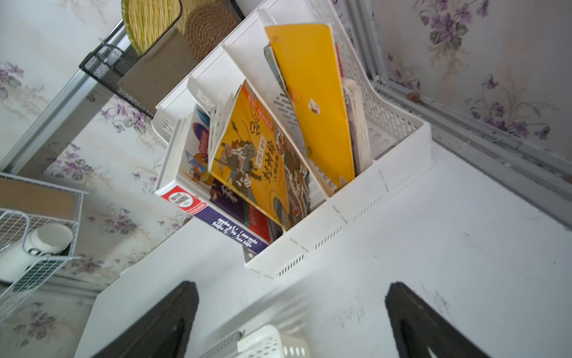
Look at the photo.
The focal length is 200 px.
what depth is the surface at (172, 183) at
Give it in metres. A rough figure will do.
approx. 0.20 meters
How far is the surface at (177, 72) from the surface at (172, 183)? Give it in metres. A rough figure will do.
approx. 0.28 meters
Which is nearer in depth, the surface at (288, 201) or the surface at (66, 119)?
the surface at (288, 201)
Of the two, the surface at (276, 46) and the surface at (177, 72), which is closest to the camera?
the surface at (276, 46)
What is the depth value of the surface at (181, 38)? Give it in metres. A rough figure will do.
approx. 0.35 meters
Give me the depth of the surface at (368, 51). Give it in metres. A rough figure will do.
approx. 0.53 meters
